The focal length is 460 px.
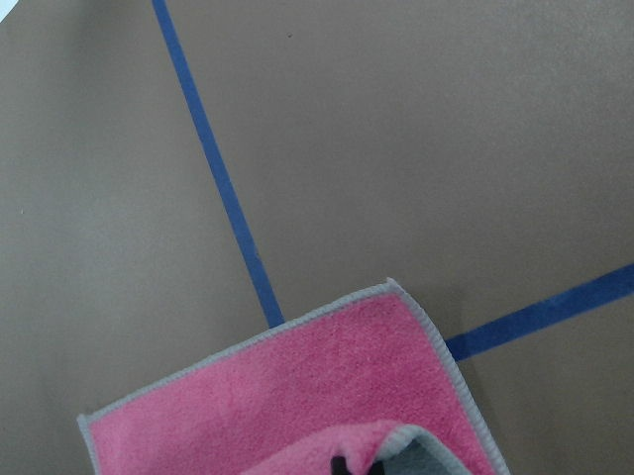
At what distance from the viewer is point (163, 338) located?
287mm

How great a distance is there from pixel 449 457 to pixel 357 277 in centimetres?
8.9

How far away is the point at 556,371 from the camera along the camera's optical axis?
7.37 inches

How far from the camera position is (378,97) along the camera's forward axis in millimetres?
236

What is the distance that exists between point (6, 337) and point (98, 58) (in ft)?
0.760

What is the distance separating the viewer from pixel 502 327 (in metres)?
0.198

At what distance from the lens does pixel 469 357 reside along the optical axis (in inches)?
7.99

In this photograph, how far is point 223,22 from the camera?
29.1 centimetres

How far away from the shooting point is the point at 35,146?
0.372m

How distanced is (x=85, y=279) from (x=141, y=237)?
6.1cm

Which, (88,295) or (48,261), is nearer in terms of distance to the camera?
(88,295)

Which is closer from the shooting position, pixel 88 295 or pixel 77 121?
pixel 88 295

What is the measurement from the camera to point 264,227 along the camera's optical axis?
260 millimetres

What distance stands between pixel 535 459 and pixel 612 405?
38mm

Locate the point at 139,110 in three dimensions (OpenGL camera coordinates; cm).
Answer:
(-12.4, 8.8, -31.8)

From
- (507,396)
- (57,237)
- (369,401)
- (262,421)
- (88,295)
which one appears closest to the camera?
(507,396)

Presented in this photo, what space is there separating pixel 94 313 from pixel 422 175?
24.3cm

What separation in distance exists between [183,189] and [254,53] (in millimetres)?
95

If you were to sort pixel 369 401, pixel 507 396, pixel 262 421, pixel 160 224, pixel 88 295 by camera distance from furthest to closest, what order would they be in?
pixel 88 295 → pixel 160 224 → pixel 262 421 → pixel 369 401 → pixel 507 396

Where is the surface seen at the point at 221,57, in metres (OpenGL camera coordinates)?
(-0.061, 0.113, -0.289)

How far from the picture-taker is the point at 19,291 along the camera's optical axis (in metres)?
0.362

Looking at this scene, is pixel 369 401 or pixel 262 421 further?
pixel 262 421

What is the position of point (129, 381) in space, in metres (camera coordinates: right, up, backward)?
(-0.122, -0.095, -0.297)
